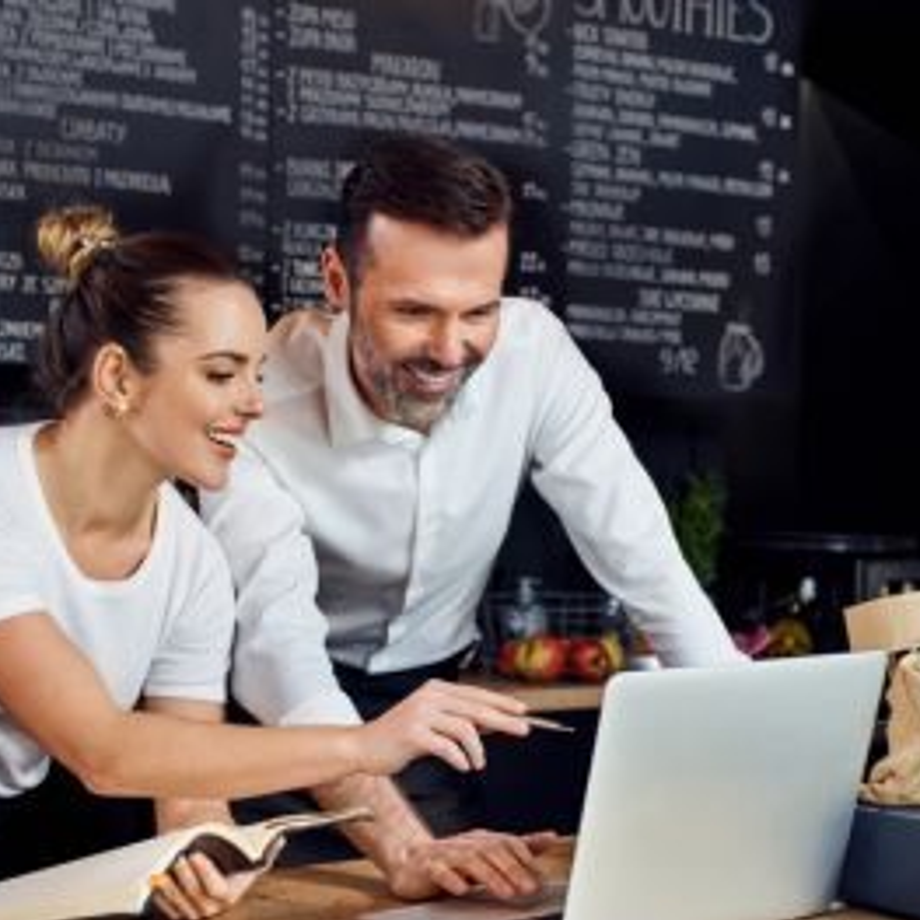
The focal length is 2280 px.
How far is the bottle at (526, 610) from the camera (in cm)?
474.2
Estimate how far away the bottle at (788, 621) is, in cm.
503.1
